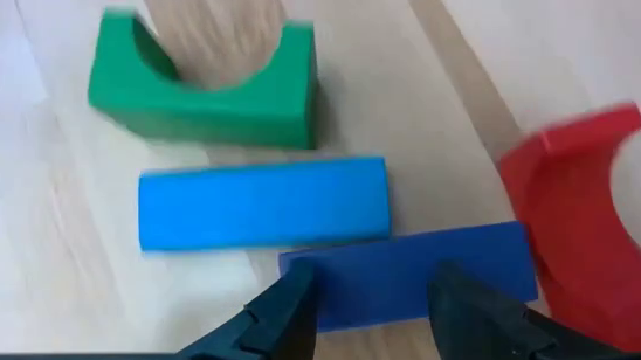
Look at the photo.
<question>To slide the red arch block seen at (632, 303) toward the centre of the photo, which side of it should you push on, left or right?</question>
<answer>Right.</answer>
<question>If this photo were mirrored left-to-right, would the dark blue block seen at (377, 274) then appear to the left of the green arch block seen at (255, 112)?</question>
<answer>Yes.</answer>
<question>Where would you grab the red arch block seen at (632, 303), its left or right side, to pull it out toward the nearest side edge of the image?</question>
<answer>Right.</answer>
<question>Sweeping your eyes across this photo in one direction, from which side, right or left, should you start so that the green arch block seen at (255, 112) is seen before the dark blue block seen at (377, 274)?</question>
<answer>Left.</answer>
